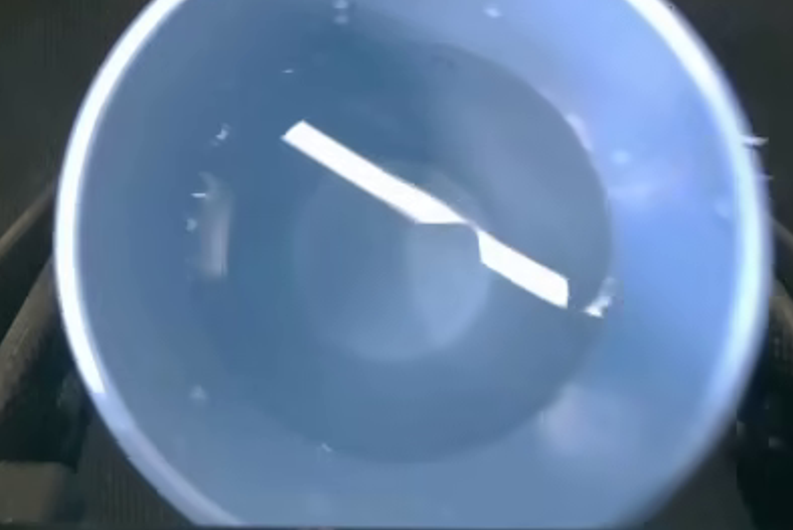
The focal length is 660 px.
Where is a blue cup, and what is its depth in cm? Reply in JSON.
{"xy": [415, 232], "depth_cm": 12.7}
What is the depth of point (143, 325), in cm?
8.6
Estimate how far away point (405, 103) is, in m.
0.116
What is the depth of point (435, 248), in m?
0.126
